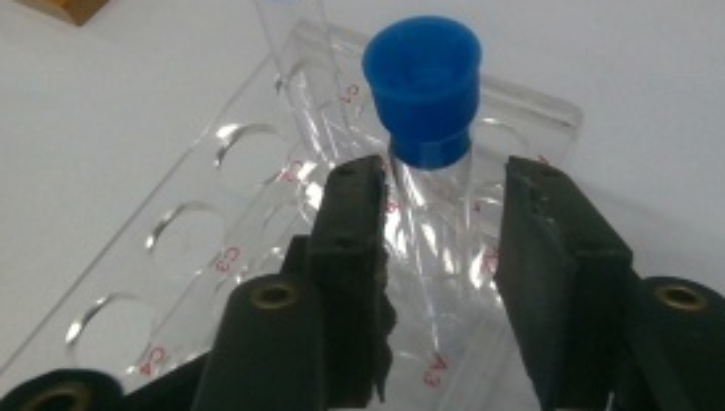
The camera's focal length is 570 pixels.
Estimate the distance between the camera and the spot at pixel (156, 133). (Unit: centimeters) -> 23.5 centimeters.
Distance of the spot at pixel (170, 98) from camera < 20 centimeters? (Y/N) -> N.
Hey, which is nearer the camera, the spot at pixel (9, 75) or the spot at pixel (504, 391)? -> The spot at pixel (504, 391).
Report the depth value at the spot at pixel (1, 111). (Unit: centimeters) -> 25.5 centimeters.
What distance separates the spot at pixel (217, 14) from the camera? (Unit: centimeters) -> 26.6 centimeters.
